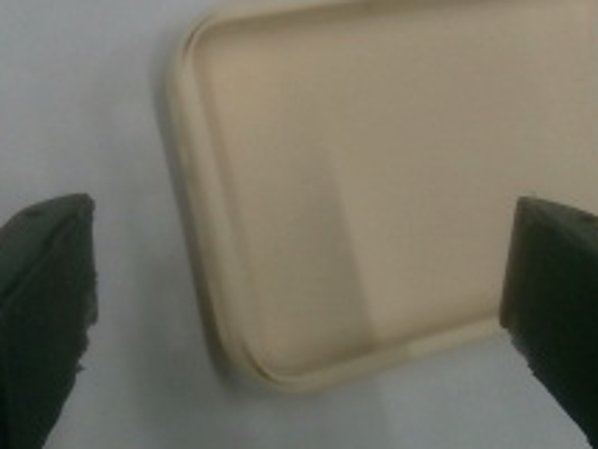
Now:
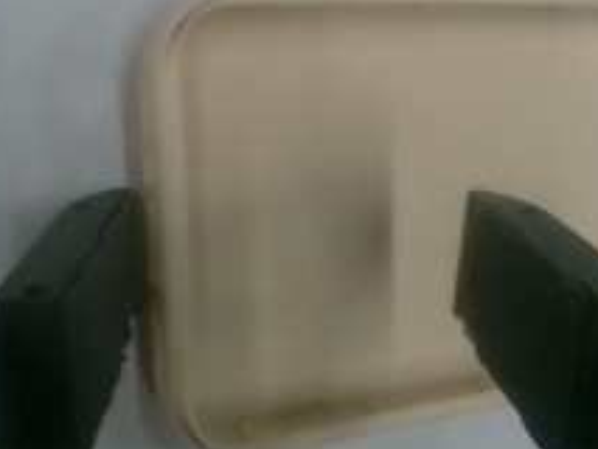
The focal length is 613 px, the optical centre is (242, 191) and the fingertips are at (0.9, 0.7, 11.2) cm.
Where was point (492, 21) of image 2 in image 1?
[436, 9]
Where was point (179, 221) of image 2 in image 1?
[217, 200]
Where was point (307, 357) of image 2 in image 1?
[354, 307]
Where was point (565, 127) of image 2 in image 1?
[524, 87]
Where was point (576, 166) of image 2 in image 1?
[545, 118]
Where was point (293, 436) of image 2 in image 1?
[352, 363]
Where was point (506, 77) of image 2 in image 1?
[460, 54]
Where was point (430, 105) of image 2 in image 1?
[402, 87]
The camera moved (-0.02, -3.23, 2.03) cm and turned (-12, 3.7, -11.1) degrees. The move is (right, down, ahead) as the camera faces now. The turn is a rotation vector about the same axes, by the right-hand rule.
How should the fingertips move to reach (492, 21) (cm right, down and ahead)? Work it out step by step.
Same point in image 1: (436, 9)
Lens distortion: small
Without the rotation = (436, 9) rotated by (12, -3.7, 11.1) degrees = (453, -94)
Disparity in y = -94 - 21 = -115 px
Pixels from centre = -94 - 191 = -285 px
Depth = (focal length · move down - pixels from centre · move ahead) / disparity = (613 · (-3.23) - (-285) · 2.03) / (-115) = (-1979.99 - (-578.55)) / (-115) = -1401.44 / (-115) = 12.2 cm
Right of the camera = (x - centre x) · depth / focal length = (492 - 242) · 12.2 / 613 = 5.0 cm
Down from the camera = (y - centre y) · depth / focal length = (21 - 191) · 12.2 / 613 = -3.4 cm
From the fingertips = (right, down, depth) - fingertips = (5.0, -3.4, 12.2) - (0.9, 0.7, 11.2) = (4.1, -4.1, 1.0) cm
If I closed now, would that point be between the fingertips? no
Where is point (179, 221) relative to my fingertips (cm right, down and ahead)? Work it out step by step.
Same point in image 1: (217, 200)
Lens distortion: small
Without the rotation = (217, 200) rotated by (12, -3.7, 11.1) degrees = (188, 62)
Disparity in y = 62 - 221 = -159 px
Pixels from centre = 62 - 191 = -129 px
Depth = (focal length · move down - pixels from centre · move ahead) / disparity = (613 · (-3.23) - (-129) · 2.03) / (-159) = (-1979.99 - (-261.87)) / (-159) = -1718.12 / (-159) = 10.8 cm
Right of the camera = (x - centre x) · depth / focal length = (179 - 242) · 10.8 / 613 = -1.1 cm
Down from the camera = (y - centre y) · depth / focal length = (221 - 191) · 10.8 / 613 = 0.5 cm
From the fingertips = (right, down, depth) - fingertips = (-1.1, 0.5, 10.8) - (0.9, 0.7, 11.2) = (-2.0, -0.2, -0.4) cm
If I closed now, would that point be between the fingertips? maybe
